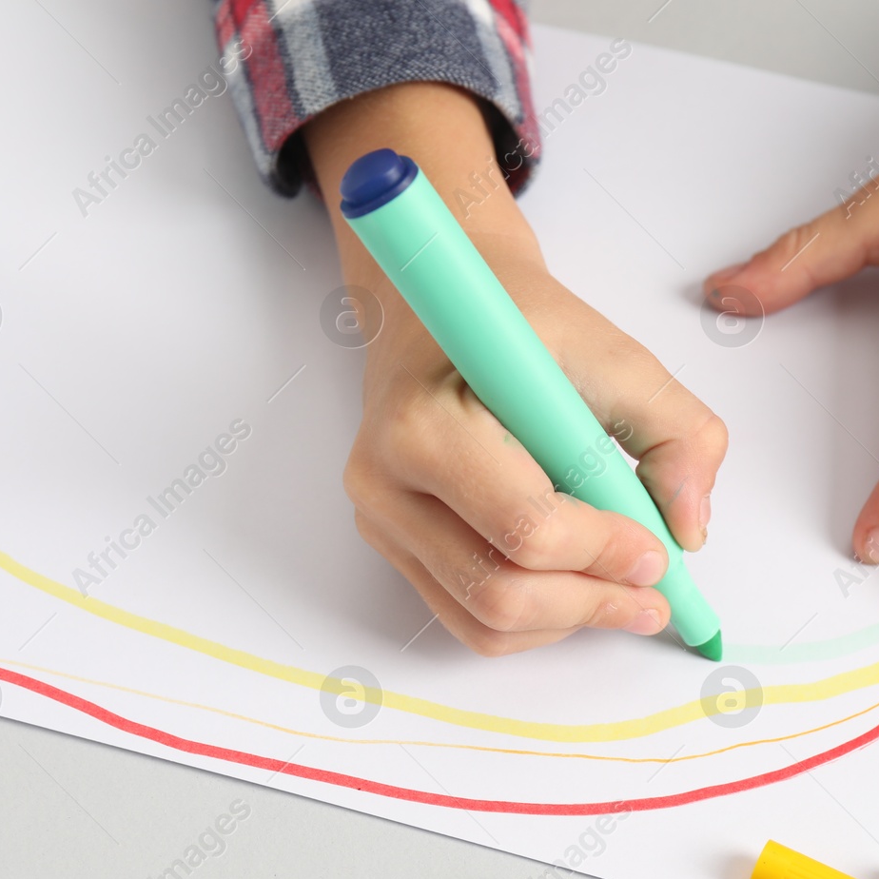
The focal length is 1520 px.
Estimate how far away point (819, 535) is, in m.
0.348
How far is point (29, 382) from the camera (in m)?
0.363
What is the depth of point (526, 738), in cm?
31.9
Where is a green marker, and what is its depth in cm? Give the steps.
Position in the image: (506, 358)
Edges: (356, 162), (721, 654)
Apparent span = √((721 − 356)² + (654 − 162)²) = 613 px
Real span ≈ 10.8 cm
Depth = focal length × real span / apparent span = 1520 × 10.8 / 613 = 26.8 cm
